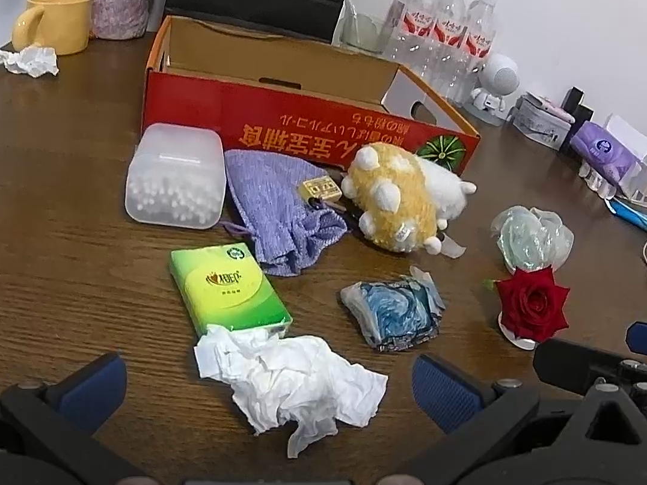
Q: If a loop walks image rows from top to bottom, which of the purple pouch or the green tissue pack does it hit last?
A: The green tissue pack.
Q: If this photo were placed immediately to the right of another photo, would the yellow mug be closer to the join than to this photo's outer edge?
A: Yes.
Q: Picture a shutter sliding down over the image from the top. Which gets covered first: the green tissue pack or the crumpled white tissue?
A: The green tissue pack.
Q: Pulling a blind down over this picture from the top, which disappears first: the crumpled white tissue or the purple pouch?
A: The purple pouch.
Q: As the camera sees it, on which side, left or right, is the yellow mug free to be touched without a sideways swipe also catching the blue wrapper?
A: Left.
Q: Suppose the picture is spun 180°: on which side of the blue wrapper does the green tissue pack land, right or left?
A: Right.
